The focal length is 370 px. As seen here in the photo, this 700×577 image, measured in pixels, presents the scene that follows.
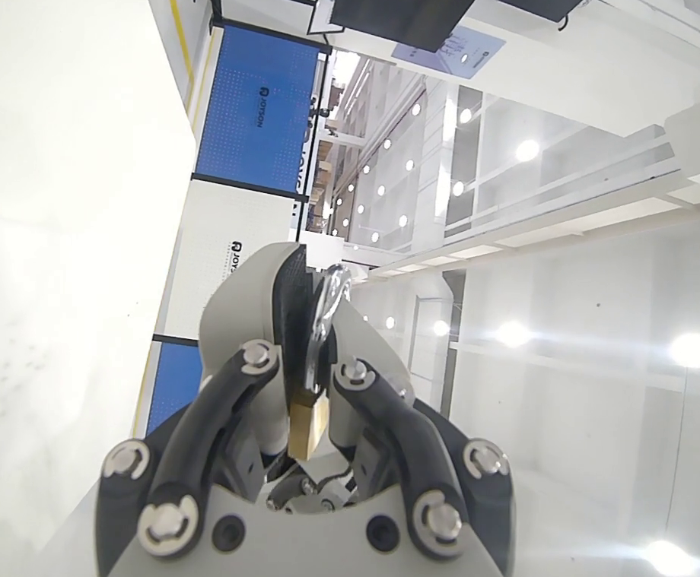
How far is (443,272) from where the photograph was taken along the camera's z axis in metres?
9.859

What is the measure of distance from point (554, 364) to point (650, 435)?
1840 millimetres

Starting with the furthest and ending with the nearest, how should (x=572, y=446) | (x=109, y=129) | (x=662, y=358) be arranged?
(x=572, y=446), (x=662, y=358), (x=109, y=129)

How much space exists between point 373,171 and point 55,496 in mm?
11452

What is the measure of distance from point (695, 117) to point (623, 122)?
0.627 m

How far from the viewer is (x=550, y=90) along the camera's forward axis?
3.605 meters

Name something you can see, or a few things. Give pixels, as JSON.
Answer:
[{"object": "brass padlock", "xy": [306, 427]}]

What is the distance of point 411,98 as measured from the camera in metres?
9.739

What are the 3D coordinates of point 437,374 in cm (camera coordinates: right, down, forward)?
(232.5, 230.3, 1002.2)

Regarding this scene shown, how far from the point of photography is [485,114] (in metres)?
8.226

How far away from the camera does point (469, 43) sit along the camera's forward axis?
3148mm

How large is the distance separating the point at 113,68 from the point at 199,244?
296.5cm

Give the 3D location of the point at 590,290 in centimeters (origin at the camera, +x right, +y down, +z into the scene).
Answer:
(431.2, 4.1, 683.0)

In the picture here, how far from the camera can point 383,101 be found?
1023.3cm

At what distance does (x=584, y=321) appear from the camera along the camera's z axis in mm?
6872

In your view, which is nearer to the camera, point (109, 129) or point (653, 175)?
point (109, 129)

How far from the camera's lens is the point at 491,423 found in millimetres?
8314
